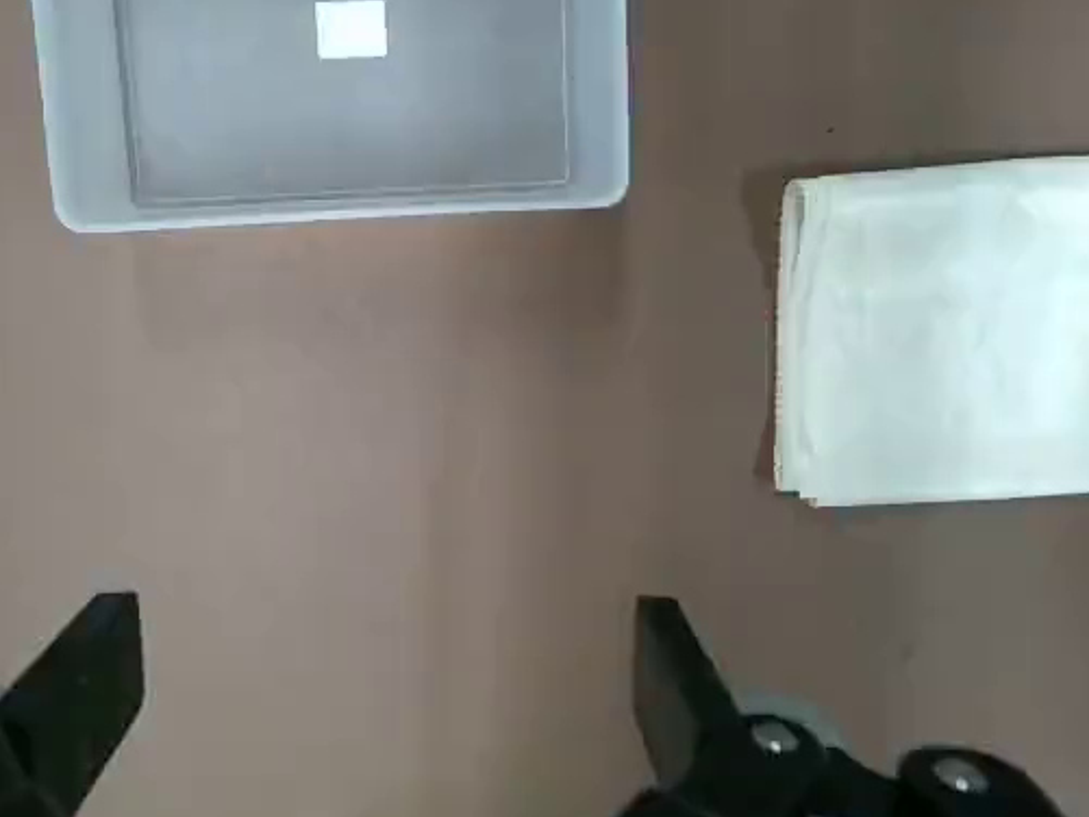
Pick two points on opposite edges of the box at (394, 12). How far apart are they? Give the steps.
Real size ≈ 32.7 cm
Opposite edges: (34, 17), (625, 9)
Size in the image = √((625 - 34)² + (17 - 9)²) = 591 px
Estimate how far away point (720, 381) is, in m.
0.598
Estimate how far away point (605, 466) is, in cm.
60.3
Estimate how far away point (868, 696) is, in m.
0.636
